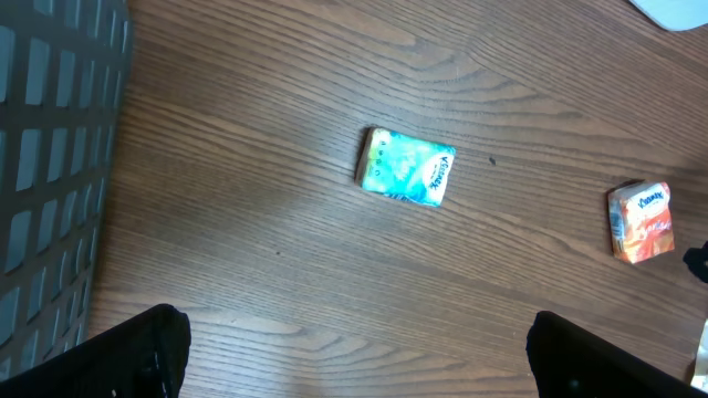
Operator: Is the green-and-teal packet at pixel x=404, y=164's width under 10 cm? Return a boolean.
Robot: True
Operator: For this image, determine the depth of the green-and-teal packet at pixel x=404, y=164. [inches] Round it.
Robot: 12 in
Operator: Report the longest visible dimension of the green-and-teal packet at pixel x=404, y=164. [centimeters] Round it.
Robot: 8 cm
